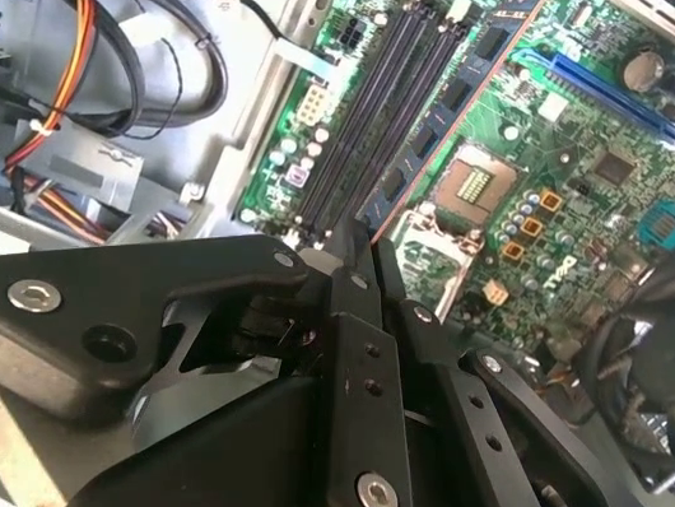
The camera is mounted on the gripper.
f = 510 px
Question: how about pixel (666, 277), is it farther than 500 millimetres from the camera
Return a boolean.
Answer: False

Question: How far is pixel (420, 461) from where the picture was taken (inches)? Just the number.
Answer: 3.1

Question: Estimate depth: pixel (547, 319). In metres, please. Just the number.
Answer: 0.337

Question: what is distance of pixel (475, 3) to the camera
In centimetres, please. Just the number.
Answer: 24.0

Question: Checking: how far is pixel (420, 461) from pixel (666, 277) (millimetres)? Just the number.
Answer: 241

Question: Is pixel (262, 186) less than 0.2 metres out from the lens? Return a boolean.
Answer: False

